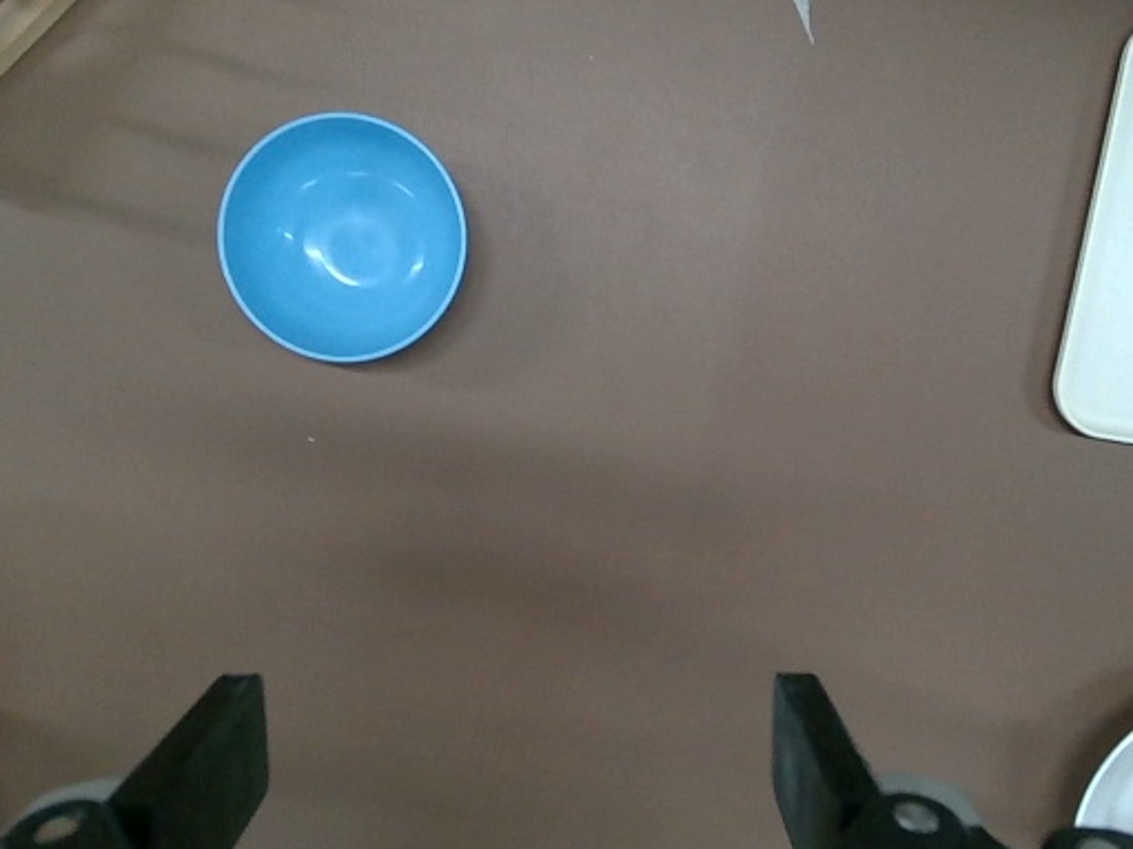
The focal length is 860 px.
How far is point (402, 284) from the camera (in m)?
0.504
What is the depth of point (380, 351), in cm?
47.9
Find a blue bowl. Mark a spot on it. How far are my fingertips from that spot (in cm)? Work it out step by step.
Where the fingertips would meet: pixel (523, 691), depth ≈ 16.4 cm
Blue bowl: pixel (340, 238), depth ≈ 50.1 cm
Ahead = object depth - fingertip depth = 50.1 - 16.4 = 33.7 cm
Right of the fingertips ≈ -12.8 cm
Down from the fingertips ≈ -13.7 cm
Straight-line distance = √(ahead² + right² + down²) = √(33.7² + (-12.8)² + (-13.7)²) = 38.6 cm
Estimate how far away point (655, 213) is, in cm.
52.0
